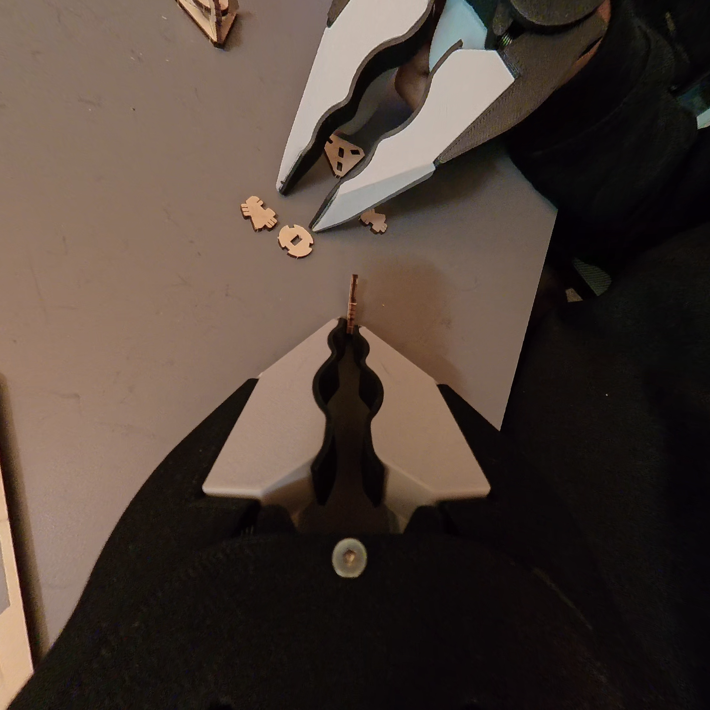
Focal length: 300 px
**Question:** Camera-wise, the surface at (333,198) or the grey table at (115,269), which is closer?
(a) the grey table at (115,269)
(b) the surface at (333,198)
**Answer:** a

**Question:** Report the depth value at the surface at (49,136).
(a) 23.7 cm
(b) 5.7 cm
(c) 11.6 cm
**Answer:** c

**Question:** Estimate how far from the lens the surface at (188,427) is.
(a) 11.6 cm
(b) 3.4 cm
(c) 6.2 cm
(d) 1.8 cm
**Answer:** a

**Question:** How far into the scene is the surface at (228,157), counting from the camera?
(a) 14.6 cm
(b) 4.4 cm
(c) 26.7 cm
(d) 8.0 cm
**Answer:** a

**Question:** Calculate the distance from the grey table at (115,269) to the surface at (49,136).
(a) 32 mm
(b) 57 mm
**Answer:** b

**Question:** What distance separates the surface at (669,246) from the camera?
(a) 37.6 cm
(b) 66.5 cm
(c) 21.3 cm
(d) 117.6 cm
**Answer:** c

